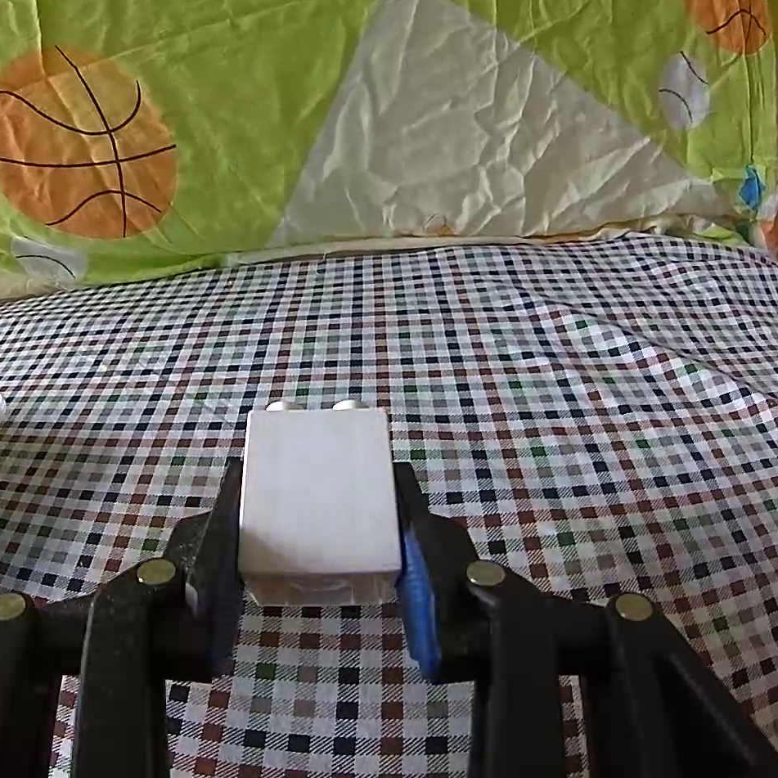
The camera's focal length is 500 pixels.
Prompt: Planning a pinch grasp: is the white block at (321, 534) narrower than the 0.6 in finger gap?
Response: no

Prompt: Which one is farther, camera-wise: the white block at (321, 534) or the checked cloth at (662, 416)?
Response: the checked cloth

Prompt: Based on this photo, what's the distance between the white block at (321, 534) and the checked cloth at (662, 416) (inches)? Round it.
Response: 8 in

